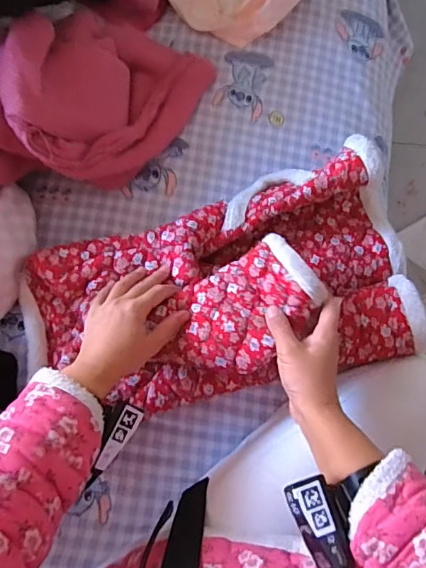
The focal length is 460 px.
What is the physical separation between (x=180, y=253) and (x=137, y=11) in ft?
1.563

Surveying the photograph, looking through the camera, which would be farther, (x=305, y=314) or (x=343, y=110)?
(x=343, y=110)

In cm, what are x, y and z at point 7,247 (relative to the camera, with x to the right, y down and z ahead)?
(-26.5, -4.8, 60.7)

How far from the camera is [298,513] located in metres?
0.398

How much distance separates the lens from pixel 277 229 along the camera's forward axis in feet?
2.097

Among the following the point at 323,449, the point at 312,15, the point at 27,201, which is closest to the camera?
the point at 323,449

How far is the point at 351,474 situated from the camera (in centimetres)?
40.4

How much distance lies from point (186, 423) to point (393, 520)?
1.005 ft

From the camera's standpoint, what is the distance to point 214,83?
71.5 cm

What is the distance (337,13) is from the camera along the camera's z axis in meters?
0.738

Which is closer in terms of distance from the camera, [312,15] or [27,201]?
[27,201]

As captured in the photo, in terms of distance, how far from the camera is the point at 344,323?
22.44 inches

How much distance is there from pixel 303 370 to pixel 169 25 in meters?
0.631

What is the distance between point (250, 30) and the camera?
718mm

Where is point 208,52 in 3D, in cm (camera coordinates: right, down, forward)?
(-0.7, -38.6, 73.6)

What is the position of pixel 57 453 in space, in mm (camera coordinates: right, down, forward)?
(-131, 143, 412)

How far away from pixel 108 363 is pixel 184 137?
37.9cm

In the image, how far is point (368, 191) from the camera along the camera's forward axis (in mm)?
663

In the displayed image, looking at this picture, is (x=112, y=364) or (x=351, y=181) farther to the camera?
(x=351, y=181)

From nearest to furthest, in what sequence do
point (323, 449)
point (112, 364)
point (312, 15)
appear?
1. point (323, 449)
2. point (112, 364)
3. point (312, 15)

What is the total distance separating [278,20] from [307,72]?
0.099 m

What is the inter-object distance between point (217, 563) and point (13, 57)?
60.1 cm

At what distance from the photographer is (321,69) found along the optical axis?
71.7 centimetres
